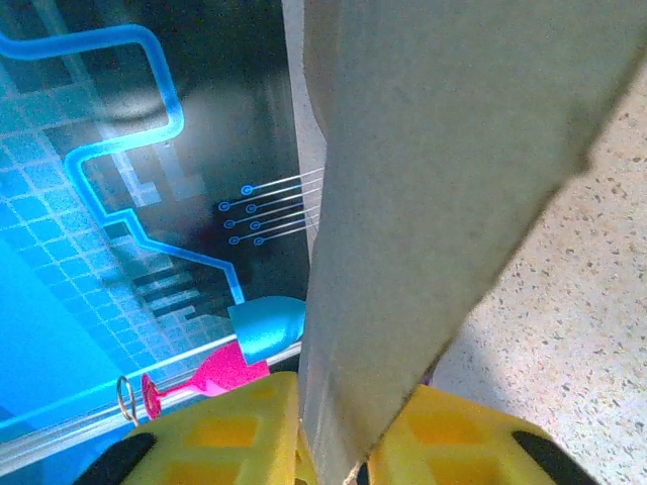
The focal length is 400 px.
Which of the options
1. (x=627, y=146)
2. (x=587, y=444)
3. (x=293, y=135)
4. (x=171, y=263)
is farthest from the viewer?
(x=171, y=263)

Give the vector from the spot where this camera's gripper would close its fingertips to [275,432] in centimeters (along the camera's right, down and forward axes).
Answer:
(-0.9, -0.4, -2.9)

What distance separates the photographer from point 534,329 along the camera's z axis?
0.744 ft

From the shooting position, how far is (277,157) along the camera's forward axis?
57.6 centimetres

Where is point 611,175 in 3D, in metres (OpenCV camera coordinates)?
(0.114, -0.028, 0.155)

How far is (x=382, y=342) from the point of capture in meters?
0.073

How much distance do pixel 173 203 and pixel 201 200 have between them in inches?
1.55

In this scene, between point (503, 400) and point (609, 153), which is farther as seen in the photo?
point (503, 400)

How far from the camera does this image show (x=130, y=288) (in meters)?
0.635

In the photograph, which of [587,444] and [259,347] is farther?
[259,347]

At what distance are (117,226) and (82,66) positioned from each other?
0.718 ft

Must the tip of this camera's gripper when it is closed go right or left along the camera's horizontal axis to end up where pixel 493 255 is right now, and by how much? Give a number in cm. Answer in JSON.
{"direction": "right", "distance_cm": 2.0}

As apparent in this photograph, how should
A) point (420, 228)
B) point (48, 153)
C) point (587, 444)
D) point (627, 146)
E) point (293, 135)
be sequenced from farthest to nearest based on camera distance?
point (293, 135) > point (48, 153) > point (587, 444) > point (627, 146) > point (420, 228)

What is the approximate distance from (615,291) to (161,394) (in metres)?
0.560

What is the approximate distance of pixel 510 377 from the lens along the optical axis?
264 millimetres

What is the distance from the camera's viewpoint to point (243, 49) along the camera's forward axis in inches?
18.07

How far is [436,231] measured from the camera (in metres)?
0.058

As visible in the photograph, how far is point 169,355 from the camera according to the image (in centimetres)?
78.6

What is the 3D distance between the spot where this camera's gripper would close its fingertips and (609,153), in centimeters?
14.4

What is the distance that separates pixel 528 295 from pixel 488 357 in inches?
3.05

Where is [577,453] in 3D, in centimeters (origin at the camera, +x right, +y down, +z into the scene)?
(14.5, 11.9, 22.5)

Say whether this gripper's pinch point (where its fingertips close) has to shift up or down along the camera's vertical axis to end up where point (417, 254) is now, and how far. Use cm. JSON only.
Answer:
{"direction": "up", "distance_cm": 3.3}

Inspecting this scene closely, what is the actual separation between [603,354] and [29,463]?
0.973 m

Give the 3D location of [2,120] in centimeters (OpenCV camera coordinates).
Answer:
(-34.2, -13.4, 41.6)

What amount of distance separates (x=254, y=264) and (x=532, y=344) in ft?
1.770

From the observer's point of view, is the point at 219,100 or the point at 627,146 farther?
the point at 219,100

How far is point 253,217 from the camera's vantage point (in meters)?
0.636
